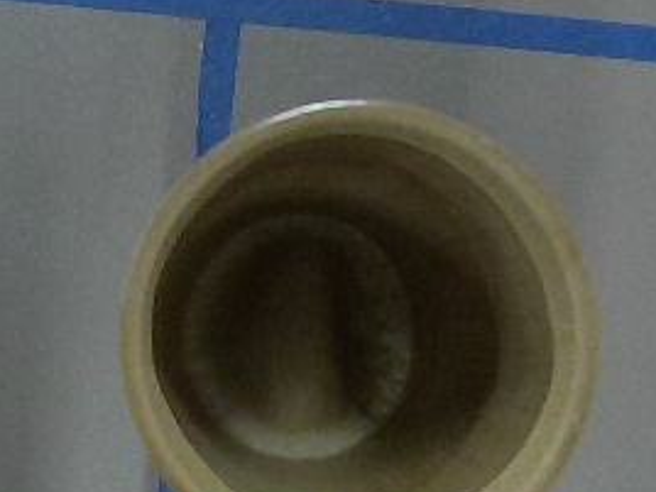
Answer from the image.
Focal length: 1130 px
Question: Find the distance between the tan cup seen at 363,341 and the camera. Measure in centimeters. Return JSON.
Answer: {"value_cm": 32}

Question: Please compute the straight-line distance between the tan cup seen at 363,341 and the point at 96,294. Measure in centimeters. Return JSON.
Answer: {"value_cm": 8}

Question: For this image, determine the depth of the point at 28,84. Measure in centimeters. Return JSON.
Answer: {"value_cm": 32}

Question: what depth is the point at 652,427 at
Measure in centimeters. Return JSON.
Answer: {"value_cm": 33}

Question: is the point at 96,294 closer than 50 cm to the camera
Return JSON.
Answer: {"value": true}

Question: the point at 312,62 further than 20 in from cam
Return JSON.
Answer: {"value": false}

